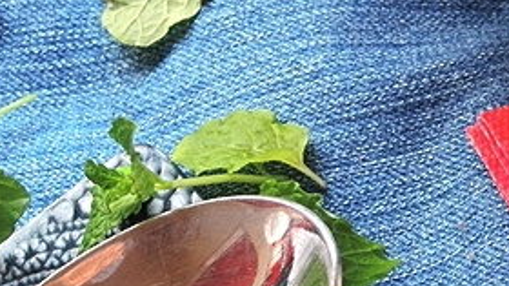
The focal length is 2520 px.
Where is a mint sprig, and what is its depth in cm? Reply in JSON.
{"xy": [231, 168], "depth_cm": 41.3}
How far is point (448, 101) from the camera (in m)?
0.429
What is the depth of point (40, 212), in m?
0.421
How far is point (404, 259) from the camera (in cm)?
41.4
